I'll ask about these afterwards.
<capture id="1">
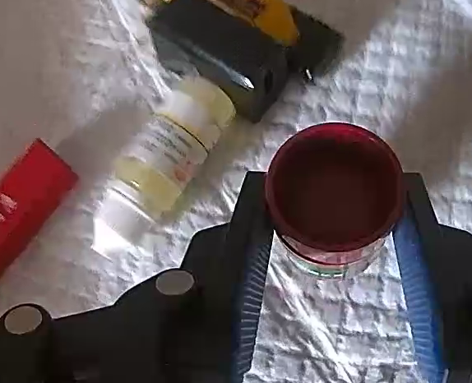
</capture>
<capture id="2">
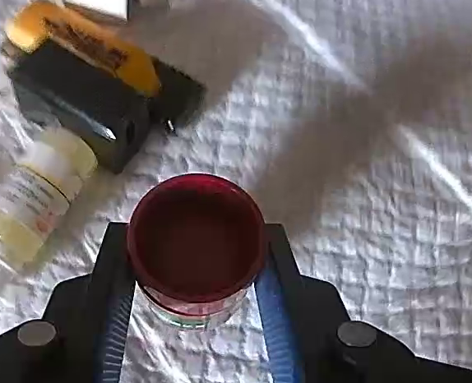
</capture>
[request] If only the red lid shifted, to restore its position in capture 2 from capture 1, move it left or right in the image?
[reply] left
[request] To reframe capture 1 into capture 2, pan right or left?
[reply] right
